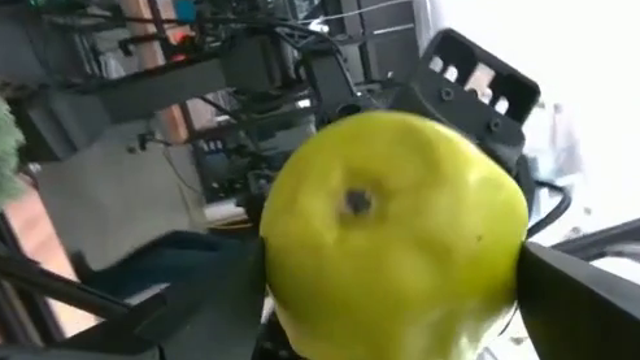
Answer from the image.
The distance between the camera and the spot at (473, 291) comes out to 0.09m.
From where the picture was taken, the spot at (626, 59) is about 2.18m away.
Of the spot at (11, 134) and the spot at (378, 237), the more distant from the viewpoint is the spot at (11, 134).
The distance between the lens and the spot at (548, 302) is 0.08m.
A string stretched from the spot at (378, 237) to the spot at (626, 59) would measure 2.76m.
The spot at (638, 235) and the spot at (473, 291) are 0.65m apart.
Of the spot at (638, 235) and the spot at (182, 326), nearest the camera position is the spot at (182, 326).
